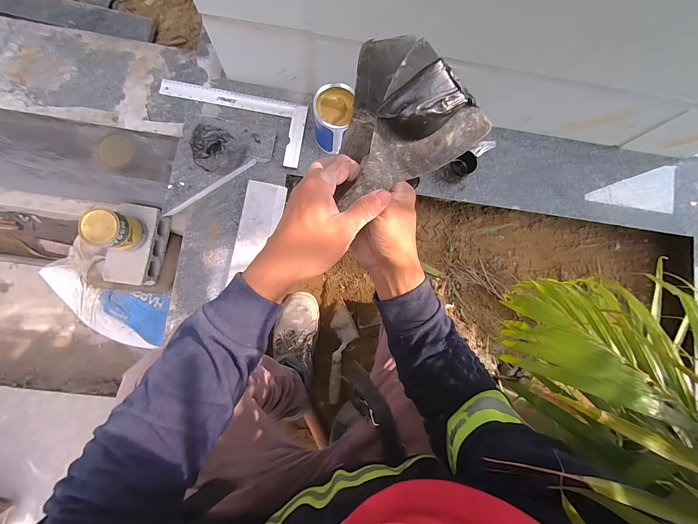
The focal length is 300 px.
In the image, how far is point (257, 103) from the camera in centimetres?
73.7

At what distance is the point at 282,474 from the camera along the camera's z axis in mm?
399

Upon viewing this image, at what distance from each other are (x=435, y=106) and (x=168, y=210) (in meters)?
0.653

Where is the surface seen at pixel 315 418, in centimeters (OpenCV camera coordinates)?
(-8.6, 40.1, 75.7)

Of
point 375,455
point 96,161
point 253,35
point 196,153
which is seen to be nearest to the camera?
point 375,455

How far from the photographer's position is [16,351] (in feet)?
5.351

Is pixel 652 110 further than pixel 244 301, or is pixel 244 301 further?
pixel 652 110

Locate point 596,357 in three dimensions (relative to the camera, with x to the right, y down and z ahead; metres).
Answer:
(0.219, 0.084, 0.261)

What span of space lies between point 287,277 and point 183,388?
11.7 centimetres

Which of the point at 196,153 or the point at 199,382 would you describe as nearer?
the point at 199,382

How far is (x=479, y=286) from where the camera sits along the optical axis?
2.783 feet

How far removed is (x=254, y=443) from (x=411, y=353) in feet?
0.729

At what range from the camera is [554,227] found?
890mm

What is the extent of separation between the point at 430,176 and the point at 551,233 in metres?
0.445

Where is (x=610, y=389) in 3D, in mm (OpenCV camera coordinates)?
(212, 103, 239)

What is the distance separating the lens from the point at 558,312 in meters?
0.290

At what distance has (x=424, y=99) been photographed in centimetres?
24.2

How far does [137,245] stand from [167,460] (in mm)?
1541

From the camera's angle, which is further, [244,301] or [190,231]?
[190,231]

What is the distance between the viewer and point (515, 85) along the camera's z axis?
751mm

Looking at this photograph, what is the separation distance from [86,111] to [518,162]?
1086mm

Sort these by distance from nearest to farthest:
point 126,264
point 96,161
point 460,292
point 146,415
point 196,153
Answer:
1. point 146,415
2. point 196,153
3. point 460,292
4. point 96,161
5. point 126,264

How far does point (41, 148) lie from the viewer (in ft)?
3.281
